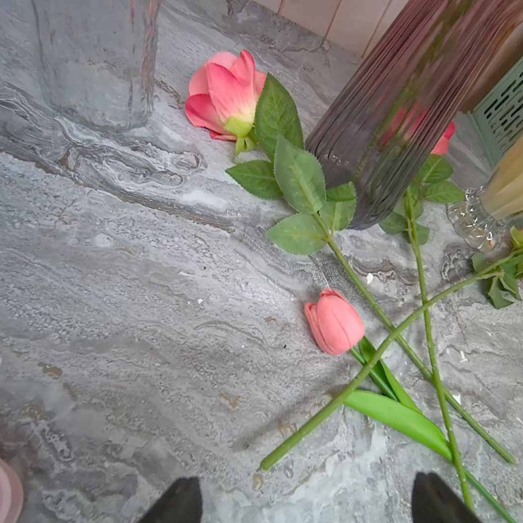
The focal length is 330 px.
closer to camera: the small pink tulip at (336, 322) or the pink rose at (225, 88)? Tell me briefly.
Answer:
The small pink tulip.
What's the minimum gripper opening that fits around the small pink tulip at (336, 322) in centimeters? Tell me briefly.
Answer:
Close to 3.4 cm.
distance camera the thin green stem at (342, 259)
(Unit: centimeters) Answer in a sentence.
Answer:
The thin green stem at (342, 259) sits about 28.0 cm away.
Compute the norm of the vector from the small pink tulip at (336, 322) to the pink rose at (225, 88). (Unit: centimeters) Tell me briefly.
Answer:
About 19.8 cm.
